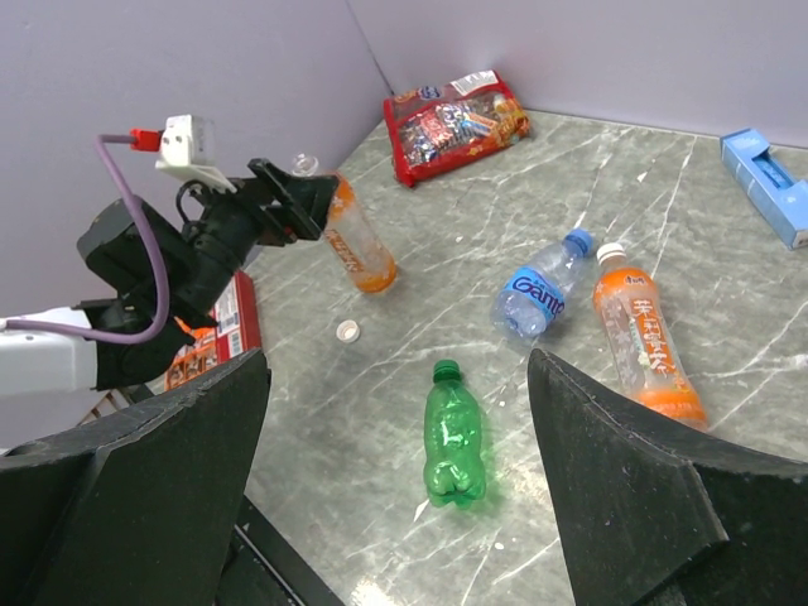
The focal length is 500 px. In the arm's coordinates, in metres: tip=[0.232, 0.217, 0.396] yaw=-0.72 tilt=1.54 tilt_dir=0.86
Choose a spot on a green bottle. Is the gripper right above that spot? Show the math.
Green bottle: pixel (452, 470)
Where the gripper would land: (571, 573)
Gap right in the picture ~ -0.085 m
Gap up in the picture ~ 0.080 m
Picture right, in the arm's axes = (cos(yaw), sin(yaw)) = (cos(-0.72), sin(-0.72)) = (0.752, -0.659)
Picture up, in the arm's axes = (-sin(yaw), cos(yaw)) = (0.659, 0.752)
Move = gap right * picture right + gap up * picture up = -0.085 * (0.752, -0.659) + 0.080 * (0.659, 0.752) = (-0.011, 0.116) m
Goal = tip + move = (0.232, 0.217) + (-0.011, 0.116) = (0.221, 0.333) m
Distance to move = sqrt((-0.011)**2 + 0.116**2) = 0.117 m
Lined up (within 0.02 m)? 0.117 >= 0.02, so no
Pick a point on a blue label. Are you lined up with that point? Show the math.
Blue label: pixel (525, 283)
Where the gripper would land: (571, 573)
Gap right in the picture ~ 0.010 m, after correcting for the viewing angle (in raw pixels, the point is left of the landing spot)
Gap up in the picture ~ 0.266 m
Picture right, in the arm's axes = (cos(yaw), sin(yaw)) = (cos(-0.72), sin(-0.72)) = (0.752, -0.659)
Picture up, in the arm's axes = (-sin(yaw), cos(yaw)) = (0.659, 0.752)
Move = gap right * picture right + gap up * picture up = 0.010 * (0.752, -0.659) + 0.266 * (0.659, 0.752) = (0.183, 0.193) m
Goal = tip + move = (0.232, 0.217) + (0.183, 0.193) = (0.415, 0.410) m
Distance to move = sqrt(0.183**2 + 0.193**2) = 0.266 m
Lined up (within 0.02 m)? 0.266 >= 0.02, so no
